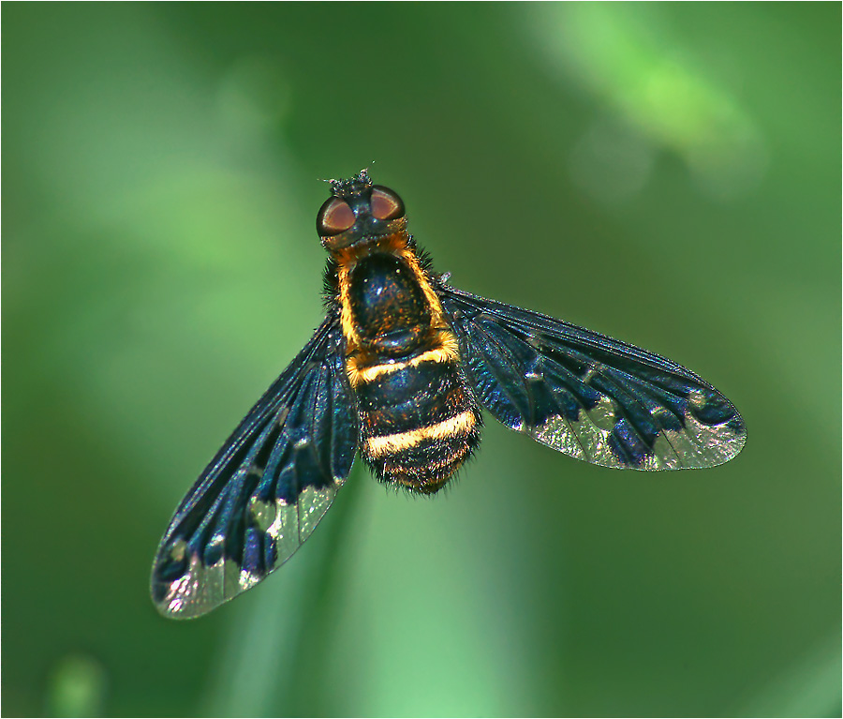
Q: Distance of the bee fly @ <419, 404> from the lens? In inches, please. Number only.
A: 1.9
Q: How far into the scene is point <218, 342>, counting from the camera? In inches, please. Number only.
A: 2.4
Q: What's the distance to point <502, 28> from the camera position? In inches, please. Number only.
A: 2.4
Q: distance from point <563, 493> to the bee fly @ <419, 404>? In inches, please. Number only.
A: 0.5
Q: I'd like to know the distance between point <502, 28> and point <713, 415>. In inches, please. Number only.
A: 0.8
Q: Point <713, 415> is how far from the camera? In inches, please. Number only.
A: 1.9
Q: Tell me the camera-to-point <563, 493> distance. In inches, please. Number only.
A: 2.4
